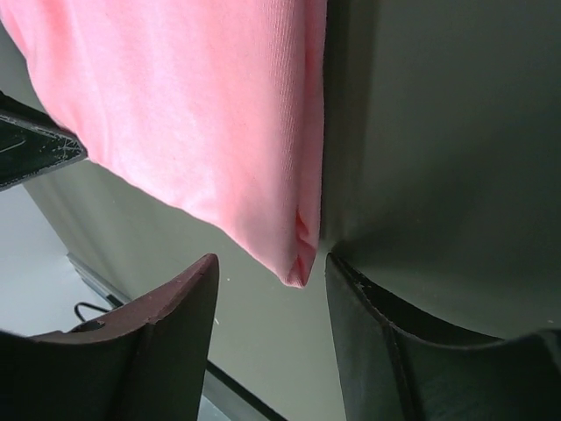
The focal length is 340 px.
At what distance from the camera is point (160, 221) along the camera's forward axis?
0.265m

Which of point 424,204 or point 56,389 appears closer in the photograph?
point 56,389

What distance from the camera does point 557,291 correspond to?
95 millimetres

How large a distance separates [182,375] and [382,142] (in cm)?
8.8

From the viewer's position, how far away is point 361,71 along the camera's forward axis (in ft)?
0.318

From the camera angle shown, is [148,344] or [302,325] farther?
[302,325]

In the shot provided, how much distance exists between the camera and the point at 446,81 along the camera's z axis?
84 millimetres

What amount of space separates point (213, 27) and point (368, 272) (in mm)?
106

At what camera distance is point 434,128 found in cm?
9.2

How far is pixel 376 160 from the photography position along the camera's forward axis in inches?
4.33

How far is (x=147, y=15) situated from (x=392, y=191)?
0.106 metres

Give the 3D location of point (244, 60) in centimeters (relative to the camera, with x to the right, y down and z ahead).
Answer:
(-1.1, -4.6, 10.2)

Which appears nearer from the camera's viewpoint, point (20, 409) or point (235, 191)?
point (20, 409)

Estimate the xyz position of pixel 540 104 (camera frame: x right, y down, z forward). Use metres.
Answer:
(0.057, -0.024, 0.075)

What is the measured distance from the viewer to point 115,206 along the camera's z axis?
1.059ft

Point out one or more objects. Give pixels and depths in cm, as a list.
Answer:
- pink shirt (193,114): 13.7 cm

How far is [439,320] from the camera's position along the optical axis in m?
0.081

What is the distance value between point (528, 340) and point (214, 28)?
0.352 ft
